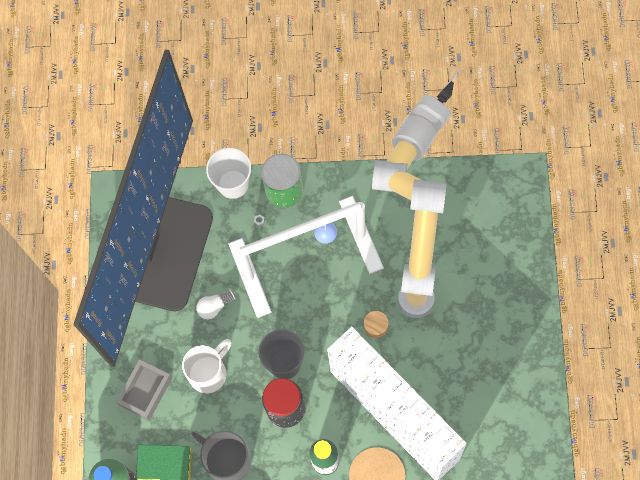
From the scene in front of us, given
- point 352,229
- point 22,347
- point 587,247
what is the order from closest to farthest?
point 352,229 < point 22,347 < point 587,247

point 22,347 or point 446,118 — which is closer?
point 446,118

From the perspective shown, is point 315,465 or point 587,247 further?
point 587,247

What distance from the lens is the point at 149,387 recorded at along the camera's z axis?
8.153 feet

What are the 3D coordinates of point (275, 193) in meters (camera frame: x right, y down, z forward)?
(-0.085, -0.089, 2.510)

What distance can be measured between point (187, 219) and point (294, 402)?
458 mm

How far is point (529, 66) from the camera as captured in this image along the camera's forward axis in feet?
11.903

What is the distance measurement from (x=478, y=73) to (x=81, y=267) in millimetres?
1204

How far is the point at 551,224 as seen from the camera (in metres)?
2.555

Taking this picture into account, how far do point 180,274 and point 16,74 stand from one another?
138.5 cm

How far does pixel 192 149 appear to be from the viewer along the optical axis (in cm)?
359.3

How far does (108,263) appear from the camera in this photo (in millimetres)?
2220

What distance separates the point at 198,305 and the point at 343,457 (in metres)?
0.395

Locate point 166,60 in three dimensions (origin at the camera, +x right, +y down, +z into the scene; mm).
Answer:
(-266, -310, 2275)

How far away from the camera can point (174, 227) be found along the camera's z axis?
2574 millimetres

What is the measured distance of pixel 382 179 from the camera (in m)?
2.298

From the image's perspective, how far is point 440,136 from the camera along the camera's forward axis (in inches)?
140.76
